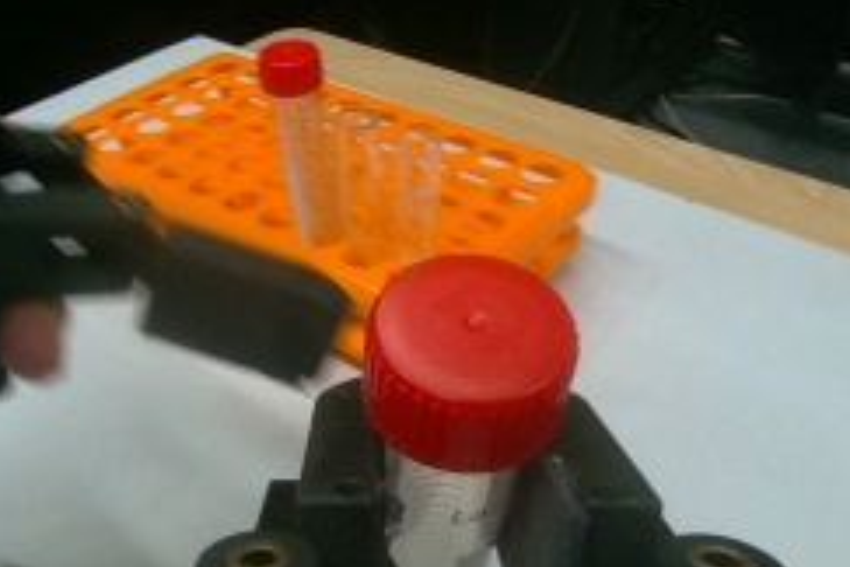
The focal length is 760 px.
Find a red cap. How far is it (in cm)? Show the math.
Position in the image: (470, 327)
Endpoints: (470, 257), (470, 470)
Size in pixels = 470 − 257 = 213 px
True size ≈ 2.4 cm
Depth = focal length × true size / size in pixels = 760 × 2.4 / 213 = 8.6 cm
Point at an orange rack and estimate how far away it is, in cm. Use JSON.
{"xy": [183, 134], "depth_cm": 37.0}
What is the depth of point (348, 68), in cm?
57.1
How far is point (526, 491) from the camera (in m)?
0.086
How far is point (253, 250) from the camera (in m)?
0.151
